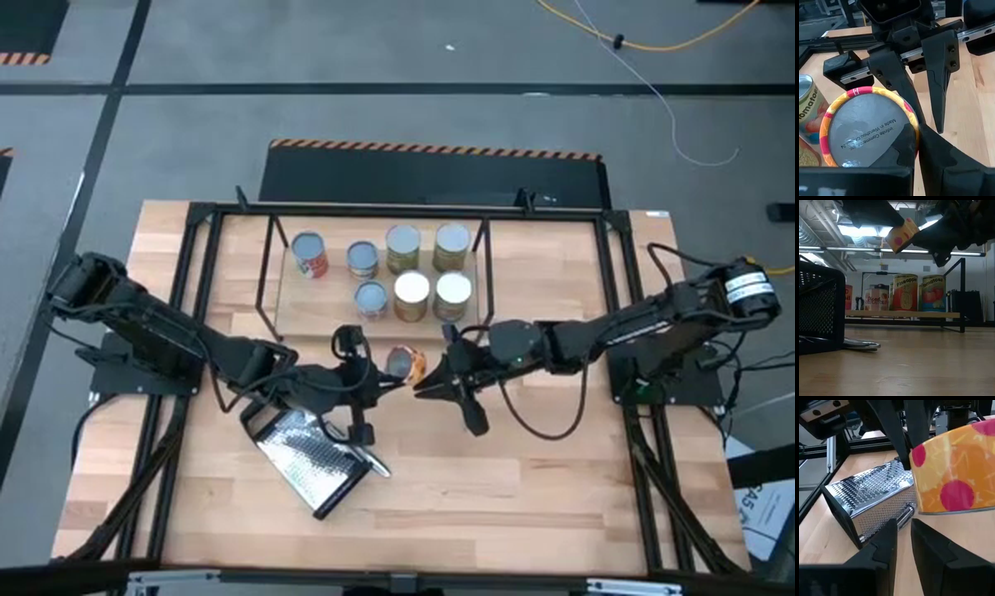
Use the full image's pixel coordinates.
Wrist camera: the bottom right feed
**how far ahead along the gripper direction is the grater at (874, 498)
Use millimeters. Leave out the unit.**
173

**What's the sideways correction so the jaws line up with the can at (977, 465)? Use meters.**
0.023 right

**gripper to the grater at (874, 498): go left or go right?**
left

